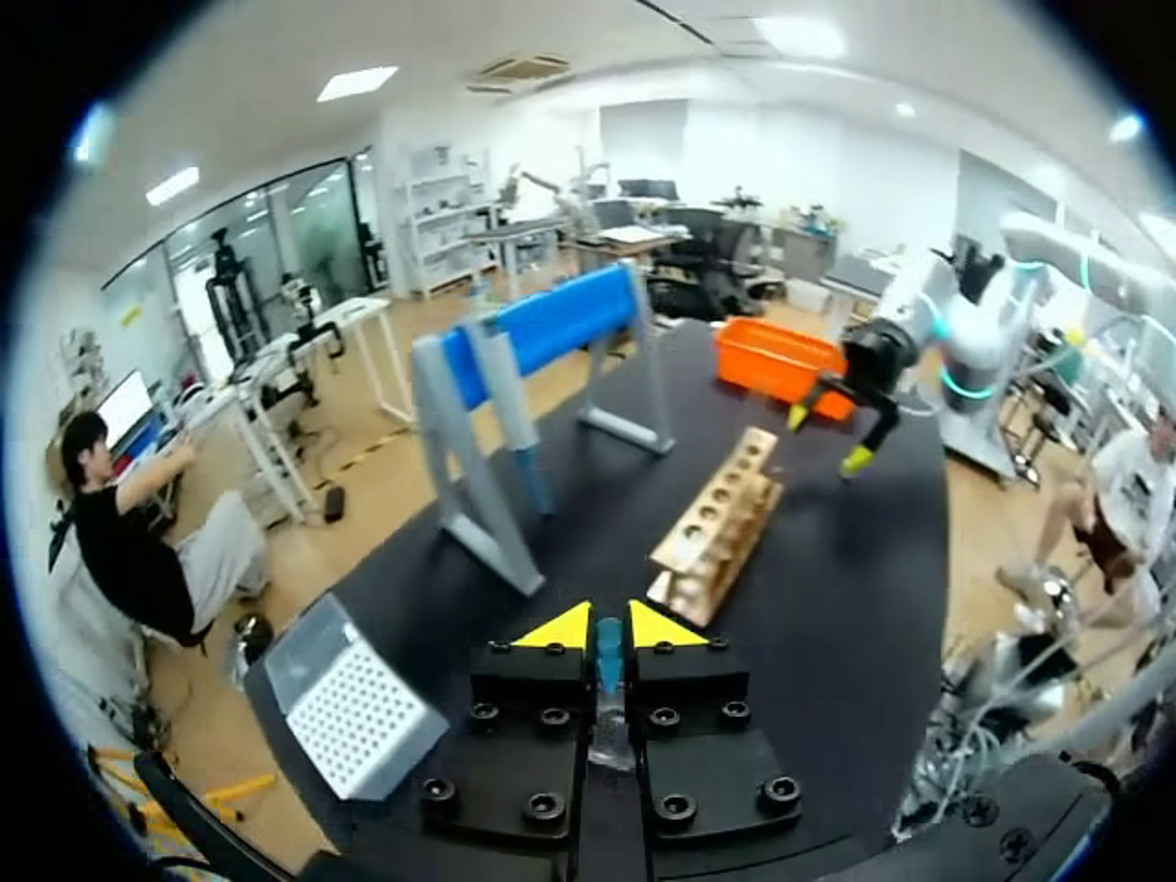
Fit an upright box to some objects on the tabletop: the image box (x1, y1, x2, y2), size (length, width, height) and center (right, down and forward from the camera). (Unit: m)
wooden test tube rack: [647, 428, 783, 627]; [0.231, 0.074, 0.085]; [0.157, 0.091, 0.409] m

